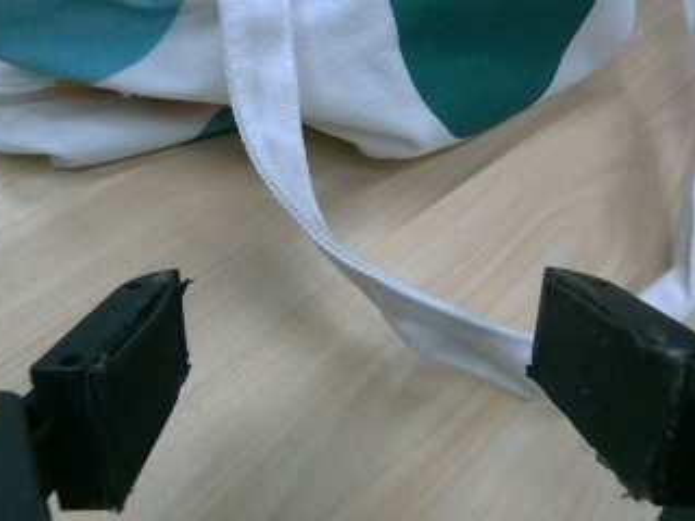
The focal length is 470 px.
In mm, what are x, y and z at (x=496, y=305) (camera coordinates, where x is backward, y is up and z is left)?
(-161, -15, -50)

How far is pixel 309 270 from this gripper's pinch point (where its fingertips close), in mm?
50

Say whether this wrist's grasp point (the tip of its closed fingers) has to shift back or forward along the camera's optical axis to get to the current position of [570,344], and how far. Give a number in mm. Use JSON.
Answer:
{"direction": "back", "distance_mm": 29}

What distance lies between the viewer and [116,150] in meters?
0.17

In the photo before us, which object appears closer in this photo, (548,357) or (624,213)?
(548,357)

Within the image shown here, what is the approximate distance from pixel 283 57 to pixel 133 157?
0.08m

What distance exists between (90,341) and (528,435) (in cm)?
12.0

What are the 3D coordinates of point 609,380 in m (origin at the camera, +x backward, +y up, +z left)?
(-0.075, -0.019, -0.041)

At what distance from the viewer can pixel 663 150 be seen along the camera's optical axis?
0.22m

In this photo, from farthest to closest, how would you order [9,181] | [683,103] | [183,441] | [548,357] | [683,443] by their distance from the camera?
1. [683,103]
2. [9,181]
3. [183,441]
4. [548,357]
5. [683,443]

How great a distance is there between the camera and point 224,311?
146 mm

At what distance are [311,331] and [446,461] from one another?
0.05 m

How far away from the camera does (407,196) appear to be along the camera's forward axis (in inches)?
7.31

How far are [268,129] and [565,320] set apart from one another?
87mm

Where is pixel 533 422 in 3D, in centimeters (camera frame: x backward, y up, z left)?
(-14.0, -4.7, -5.4)

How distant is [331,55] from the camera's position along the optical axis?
0.477 feet

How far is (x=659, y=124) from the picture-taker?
23.6 cm

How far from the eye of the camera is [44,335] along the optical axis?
5.26 inches

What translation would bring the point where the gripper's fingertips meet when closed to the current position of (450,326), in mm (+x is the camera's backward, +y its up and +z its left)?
(-20, -12, -24)

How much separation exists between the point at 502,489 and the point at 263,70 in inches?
5.15

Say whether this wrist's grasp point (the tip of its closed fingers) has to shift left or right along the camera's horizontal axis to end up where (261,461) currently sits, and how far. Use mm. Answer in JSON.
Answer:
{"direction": "left", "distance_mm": 27}

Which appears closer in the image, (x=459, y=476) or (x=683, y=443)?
(x=683, y=443)

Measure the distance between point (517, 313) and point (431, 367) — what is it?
38 mm

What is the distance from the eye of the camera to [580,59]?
20.7 centimetres

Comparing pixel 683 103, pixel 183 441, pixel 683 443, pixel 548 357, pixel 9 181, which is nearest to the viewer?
pixel 683 443

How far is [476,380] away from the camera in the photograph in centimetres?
14.4

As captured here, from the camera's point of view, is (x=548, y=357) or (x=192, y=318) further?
(x=192, y=318)
